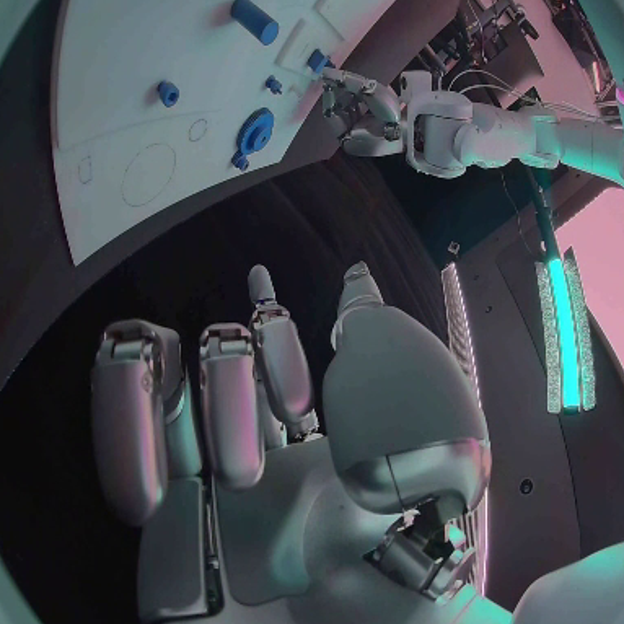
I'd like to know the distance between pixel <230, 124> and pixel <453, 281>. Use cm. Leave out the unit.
280
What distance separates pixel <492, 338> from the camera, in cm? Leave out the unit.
142
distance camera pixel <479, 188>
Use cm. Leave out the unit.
209
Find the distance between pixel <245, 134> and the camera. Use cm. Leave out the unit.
24
